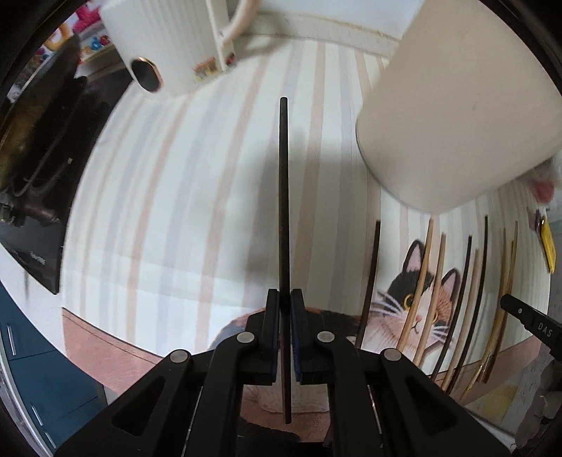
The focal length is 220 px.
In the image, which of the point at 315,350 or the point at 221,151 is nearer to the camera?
the point at 315,350

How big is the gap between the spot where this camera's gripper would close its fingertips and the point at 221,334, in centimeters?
7.4

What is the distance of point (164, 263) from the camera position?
17.1 centimetres

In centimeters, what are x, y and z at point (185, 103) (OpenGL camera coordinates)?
(-11.7, 16.5, -20.9)

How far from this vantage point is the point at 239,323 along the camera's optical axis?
0.167m

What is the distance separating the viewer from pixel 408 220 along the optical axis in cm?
19.8

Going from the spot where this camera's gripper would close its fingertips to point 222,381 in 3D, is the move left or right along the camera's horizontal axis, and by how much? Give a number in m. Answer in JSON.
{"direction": "left", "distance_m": 0.018}

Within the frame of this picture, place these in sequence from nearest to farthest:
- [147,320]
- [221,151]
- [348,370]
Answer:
1. [348,370]
2. [147,320]
3. [221,151]

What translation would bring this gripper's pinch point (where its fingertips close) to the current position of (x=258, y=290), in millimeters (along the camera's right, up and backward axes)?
(-19, -8, -44)

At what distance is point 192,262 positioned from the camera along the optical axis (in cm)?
17.4

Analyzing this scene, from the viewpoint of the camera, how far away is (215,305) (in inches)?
6.62

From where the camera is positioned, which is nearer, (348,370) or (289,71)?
(348,370)

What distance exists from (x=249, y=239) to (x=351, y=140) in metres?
0.153

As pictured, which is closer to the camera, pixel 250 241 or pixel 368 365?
pixel 368 365

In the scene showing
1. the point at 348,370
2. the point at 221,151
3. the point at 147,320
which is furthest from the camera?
the point at 221,151

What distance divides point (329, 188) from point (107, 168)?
25.3 centimetres

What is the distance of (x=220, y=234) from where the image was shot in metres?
0.181

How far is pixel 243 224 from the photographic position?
18.5 cm

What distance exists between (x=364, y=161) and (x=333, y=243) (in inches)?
3.77

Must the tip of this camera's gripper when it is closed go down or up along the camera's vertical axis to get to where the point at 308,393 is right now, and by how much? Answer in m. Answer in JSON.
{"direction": "down", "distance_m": 0.103}

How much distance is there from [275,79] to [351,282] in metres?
0.258

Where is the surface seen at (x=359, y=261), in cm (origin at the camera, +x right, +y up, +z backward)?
(7.1, -2.0, -18.9)

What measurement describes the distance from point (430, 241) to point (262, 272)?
0.181 meters

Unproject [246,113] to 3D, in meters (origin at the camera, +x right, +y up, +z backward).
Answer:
(-0.039, 0.140, -0.211)

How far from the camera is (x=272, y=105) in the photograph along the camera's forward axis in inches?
8.52

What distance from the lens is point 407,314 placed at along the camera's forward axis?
18.4 cm

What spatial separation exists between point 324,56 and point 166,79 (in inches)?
9.06
